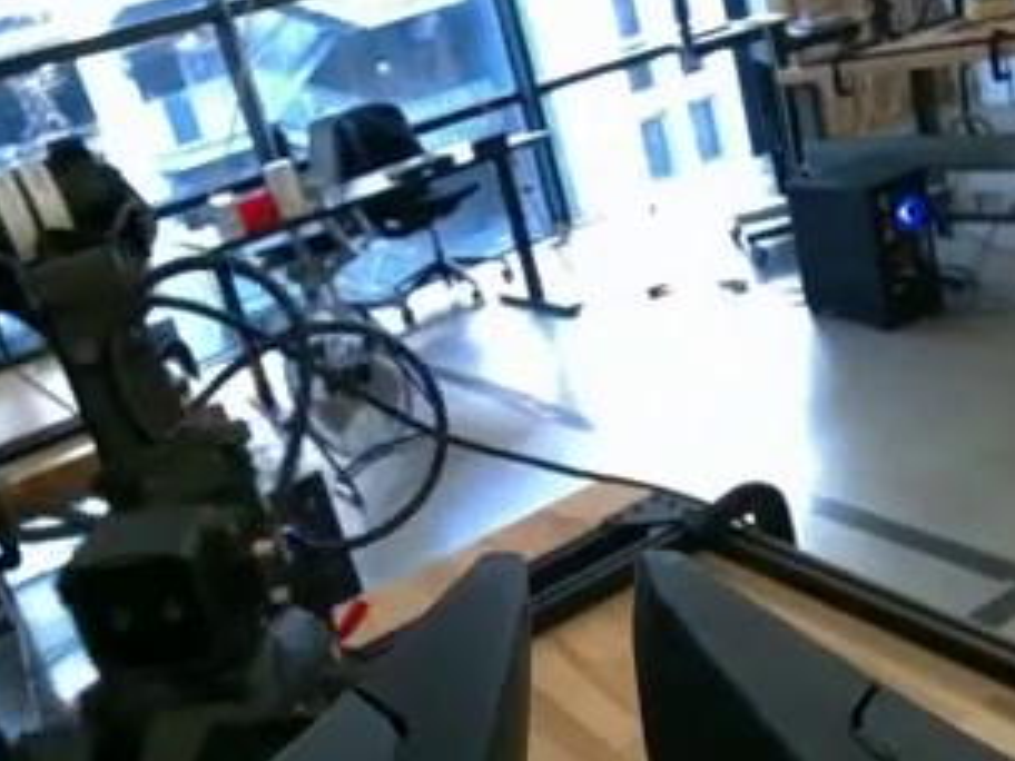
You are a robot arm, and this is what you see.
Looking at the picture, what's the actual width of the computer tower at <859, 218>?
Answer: 0.44m, roughly.
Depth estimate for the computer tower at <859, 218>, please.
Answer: It's 3.48m away.
